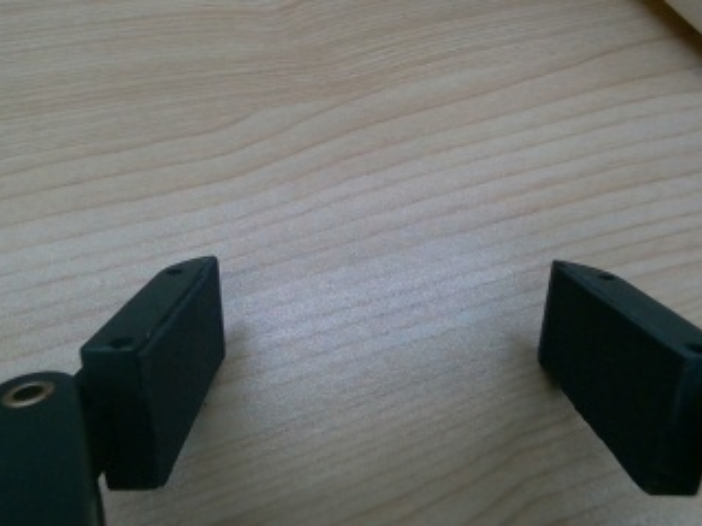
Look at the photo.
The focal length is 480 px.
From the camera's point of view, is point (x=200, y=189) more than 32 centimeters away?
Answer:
No.
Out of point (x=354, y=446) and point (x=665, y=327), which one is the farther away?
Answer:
Of point (x=354, y=446) and point (x=665, y=327), the camera is farther from point (x=354, y=446).
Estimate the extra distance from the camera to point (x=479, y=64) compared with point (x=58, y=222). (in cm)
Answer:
The difference in camera distance, point (x=479, y=64) minus point (x=58, y=222), is 4 centimeters.
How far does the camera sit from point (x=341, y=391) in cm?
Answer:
Point (x=341, y=391) lies at roughly 13 centimeters from the camera.
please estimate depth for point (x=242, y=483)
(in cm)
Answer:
The z-distance from the camera to point (x=242, y=483) is 12 centimeters.
